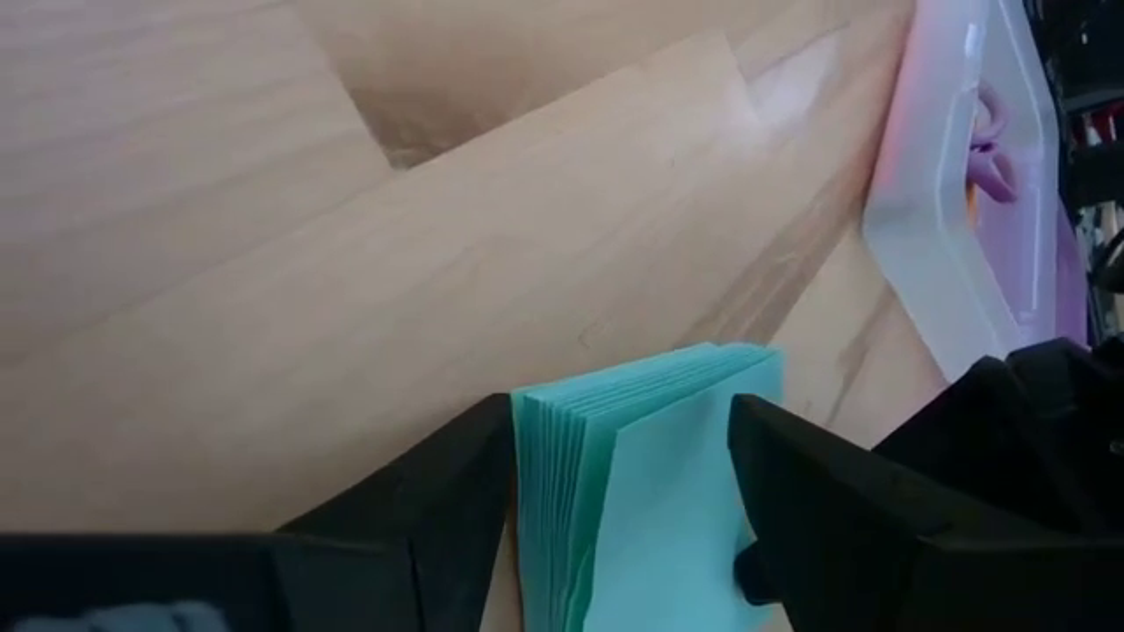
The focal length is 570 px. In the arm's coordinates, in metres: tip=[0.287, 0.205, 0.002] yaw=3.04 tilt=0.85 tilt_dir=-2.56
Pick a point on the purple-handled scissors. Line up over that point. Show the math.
Purple-handled scissors: at (989, 164)
Going straight down, the gripper lands at: (620, 414)
Offset right in the image: about 0.290 m
Offset up in the image: about 0.131 m
Image right, in the arm's axes = (cos(yaw), sin(yaw)) = (cos(3.04), sin(3.04)) = (-0.995, 0.101)
Image up, in the arm's axes = (-sin(yaw), cos(yaw)) = (-0.101, -0.995)
Move = offset right * image right + offset up * image up = 0.290 * (-0.995, 0.101) + 0.131 * (-0.101, -0.995) = (-0.302, -0.101) m
Target = tip + move = (0.287, 0.205) + (-0.302, -0.101) = (-0.015, 0.104) m
Length of the move = sqrt((-0.302)^2 + (-0.101)^2) = 0.318 m
Lined up before moving (within 0.02 m)? 0.318 >= 0.02, so no
